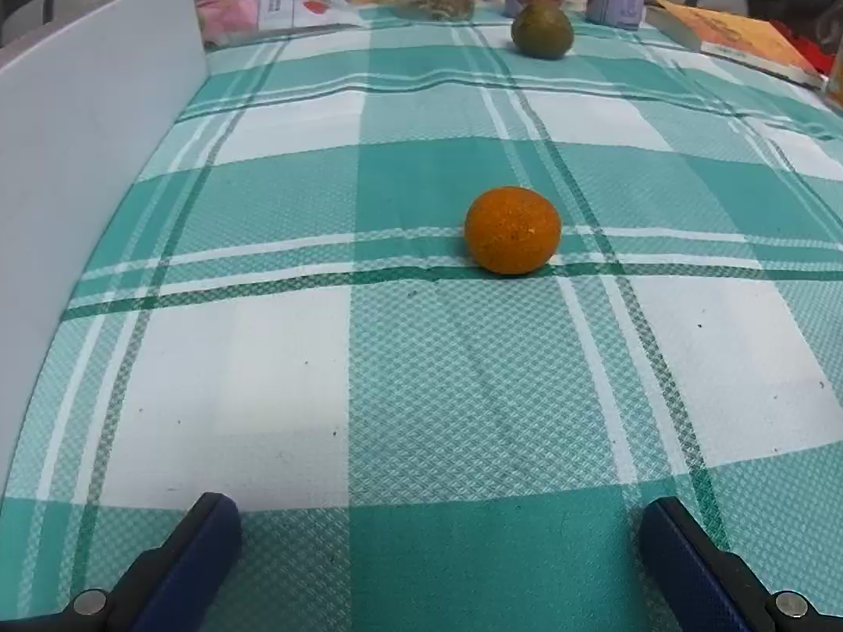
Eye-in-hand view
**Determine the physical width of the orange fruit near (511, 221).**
0.031 m

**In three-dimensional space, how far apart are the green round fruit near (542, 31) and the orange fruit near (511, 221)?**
0.255 m

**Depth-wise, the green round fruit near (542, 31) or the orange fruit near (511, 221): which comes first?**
The orange fruit

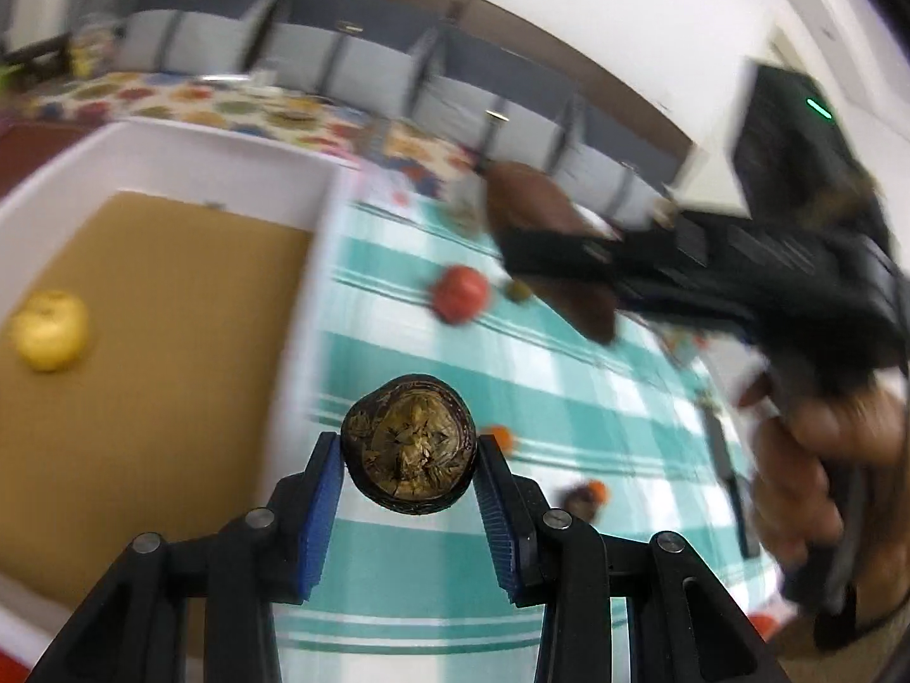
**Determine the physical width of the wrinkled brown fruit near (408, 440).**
0.040 m

